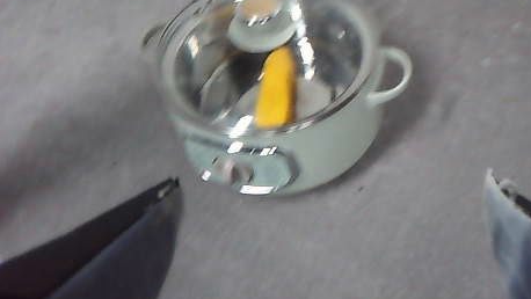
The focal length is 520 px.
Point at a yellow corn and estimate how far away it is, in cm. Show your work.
Position in the image: (276, 86)
Opposite edges: (259, 87), (296, 89)
Span in the image = sqrt((296 - 259)^2 + (89 - 87)^2) = 37 px
True span: about 4.2 cm
Distance = focal length * true span / span in the image = 520 * 4.2 / 37 = 59.0 cm
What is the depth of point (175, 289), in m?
0.53
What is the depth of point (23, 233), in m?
0.58
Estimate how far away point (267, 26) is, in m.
0.51
